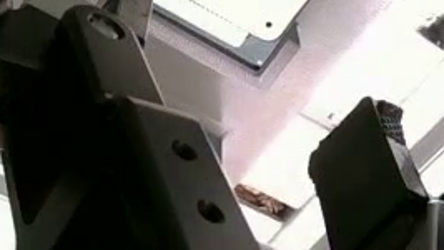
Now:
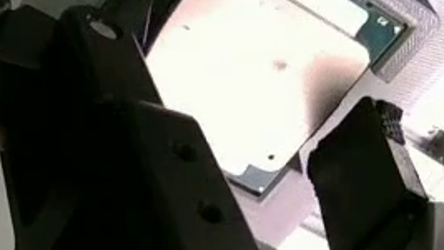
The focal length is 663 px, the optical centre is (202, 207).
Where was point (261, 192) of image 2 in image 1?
[260, 65]
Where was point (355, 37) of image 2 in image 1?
out of view
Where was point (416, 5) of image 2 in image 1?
out of view
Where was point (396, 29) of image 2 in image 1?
out of view
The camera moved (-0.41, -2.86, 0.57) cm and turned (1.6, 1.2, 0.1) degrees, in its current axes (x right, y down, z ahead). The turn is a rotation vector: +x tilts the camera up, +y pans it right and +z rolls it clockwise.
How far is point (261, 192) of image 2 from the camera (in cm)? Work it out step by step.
Match in image 1: (260, 65)
Lens distortion: small
Without the rotation = (260, 65) rotated by (-1.6, -1.2, -0.1) degrees = (246, 84)
Shift in y = 84 − 192 = -108 px
Pixels from centre = 84 − 207 = -123 px
Depth = (focal length × move down − pixels from centre × move ahead) ÷ shift = (663 × (-2.86) − (-123) × 0.57) ÷ (-108) = (-1896.18 − (-70.11)) ÷ (-108) = -1826.07 ÷ (-108) = 16.9 cm
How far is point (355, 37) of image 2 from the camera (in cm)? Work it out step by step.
Match in image 1: out of view, so can't triangulate
Depth ≈ 14.3 cm
